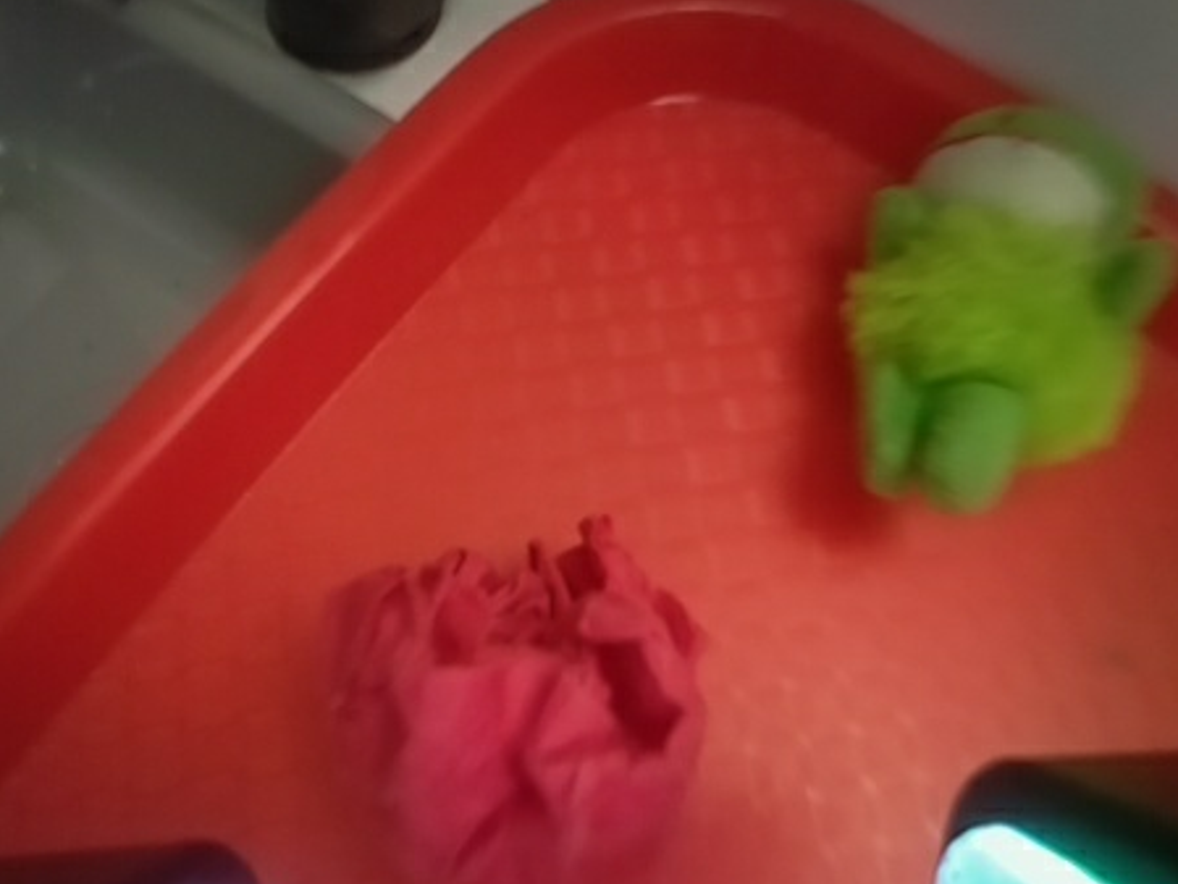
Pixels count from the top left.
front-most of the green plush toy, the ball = the ball
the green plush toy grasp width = 0.04 meters
